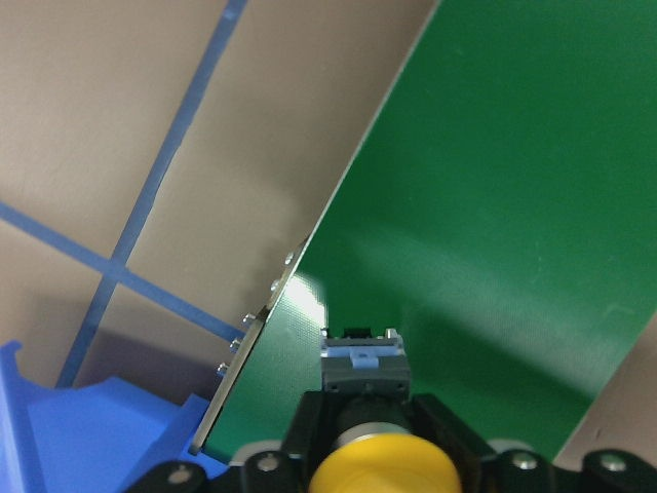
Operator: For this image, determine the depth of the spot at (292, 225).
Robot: approximately 286 mm
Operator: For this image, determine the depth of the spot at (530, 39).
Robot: approximately 195 mm
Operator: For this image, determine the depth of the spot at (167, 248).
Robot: approximately 294 mm
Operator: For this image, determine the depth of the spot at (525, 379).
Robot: approximately 216 mm
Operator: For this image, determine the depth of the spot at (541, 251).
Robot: approximately 207 mm
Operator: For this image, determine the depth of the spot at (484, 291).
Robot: approximately 212 mm
